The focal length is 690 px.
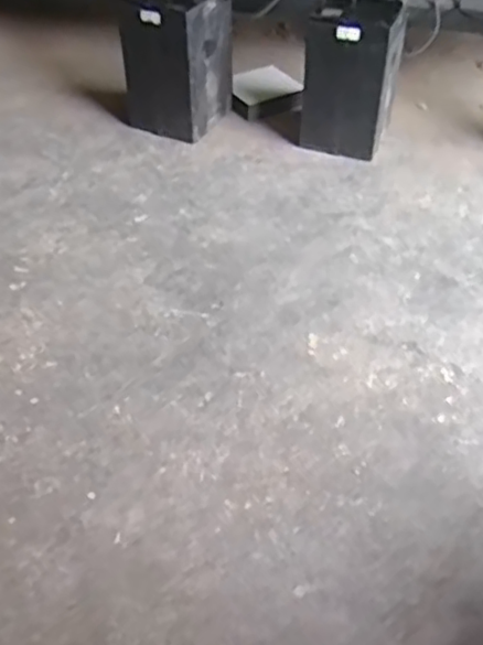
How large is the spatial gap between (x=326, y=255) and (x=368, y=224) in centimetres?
11.4

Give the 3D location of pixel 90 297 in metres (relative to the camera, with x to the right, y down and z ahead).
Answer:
(-0.234, -0.039, 1.079)

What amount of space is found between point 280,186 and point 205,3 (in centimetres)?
36.0

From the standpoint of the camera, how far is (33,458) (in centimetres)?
85.3

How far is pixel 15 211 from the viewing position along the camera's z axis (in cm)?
123.5

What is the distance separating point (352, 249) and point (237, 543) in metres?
0.565

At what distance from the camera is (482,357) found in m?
0.981

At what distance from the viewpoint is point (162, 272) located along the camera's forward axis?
1113 millimetres

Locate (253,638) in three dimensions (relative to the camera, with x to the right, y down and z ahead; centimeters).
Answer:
(1.2, 32.5, 69.9)

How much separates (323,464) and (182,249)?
1.574 feet

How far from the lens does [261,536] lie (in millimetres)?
781

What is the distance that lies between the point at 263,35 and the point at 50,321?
1065 mm

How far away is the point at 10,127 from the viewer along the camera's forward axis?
1449 mm

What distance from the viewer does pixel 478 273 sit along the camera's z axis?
1.116 metres

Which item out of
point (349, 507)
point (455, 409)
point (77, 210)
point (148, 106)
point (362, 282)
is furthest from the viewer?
point (148, 106)

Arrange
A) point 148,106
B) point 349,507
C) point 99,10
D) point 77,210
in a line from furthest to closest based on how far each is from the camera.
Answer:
point 99,10
point 148,106
point 77,210
point 349,507

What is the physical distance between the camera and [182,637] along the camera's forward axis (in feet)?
2.299

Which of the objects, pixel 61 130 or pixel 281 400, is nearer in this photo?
pixel 281 400

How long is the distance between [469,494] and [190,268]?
1.824 feet

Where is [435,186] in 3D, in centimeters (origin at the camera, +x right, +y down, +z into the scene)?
(36.0, -25.2, 127.8)

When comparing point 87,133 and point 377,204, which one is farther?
point 87,133

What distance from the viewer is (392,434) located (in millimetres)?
882

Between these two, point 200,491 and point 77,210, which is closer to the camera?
point 200,491
